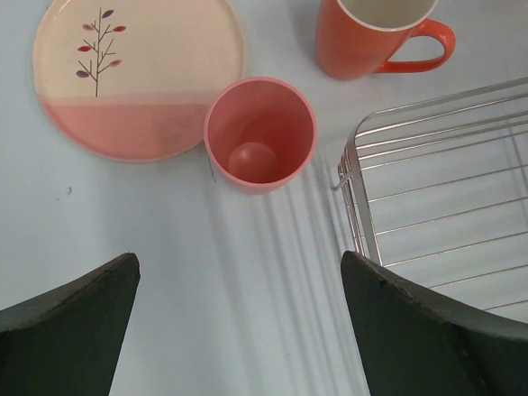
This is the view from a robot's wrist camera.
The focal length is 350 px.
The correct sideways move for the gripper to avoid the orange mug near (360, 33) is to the left.
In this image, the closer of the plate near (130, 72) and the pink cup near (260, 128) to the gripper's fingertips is the pink cup.
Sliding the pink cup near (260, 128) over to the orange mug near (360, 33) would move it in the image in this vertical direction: up.
